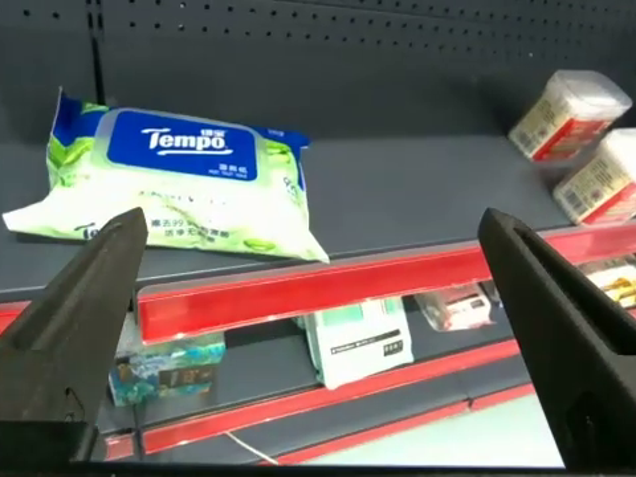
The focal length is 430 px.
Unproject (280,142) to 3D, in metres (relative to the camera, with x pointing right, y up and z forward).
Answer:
(-0.030, 0.075, 0.334)

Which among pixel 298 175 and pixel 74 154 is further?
pixel 298 175

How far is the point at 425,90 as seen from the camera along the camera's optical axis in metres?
0.542

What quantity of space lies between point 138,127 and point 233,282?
4.98 inches

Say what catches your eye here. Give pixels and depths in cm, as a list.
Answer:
- wet wipes pack [186,179]: 27.0 cm

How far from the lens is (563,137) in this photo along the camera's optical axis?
1.608 ft

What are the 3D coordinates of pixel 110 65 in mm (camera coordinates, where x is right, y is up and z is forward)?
(-197, 165, 393)

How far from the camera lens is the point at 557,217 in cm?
47.9

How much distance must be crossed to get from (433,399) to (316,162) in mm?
967

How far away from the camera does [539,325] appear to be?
0.326 ft

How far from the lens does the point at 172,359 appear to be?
50.2cm

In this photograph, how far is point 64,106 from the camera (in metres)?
0.308

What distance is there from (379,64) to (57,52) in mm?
358

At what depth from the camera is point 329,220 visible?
1.219 ft

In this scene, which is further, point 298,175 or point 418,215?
point 418,215

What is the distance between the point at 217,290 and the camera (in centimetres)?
30.7

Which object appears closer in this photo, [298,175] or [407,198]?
[298,175]

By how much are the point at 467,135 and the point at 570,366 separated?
46.8 cm
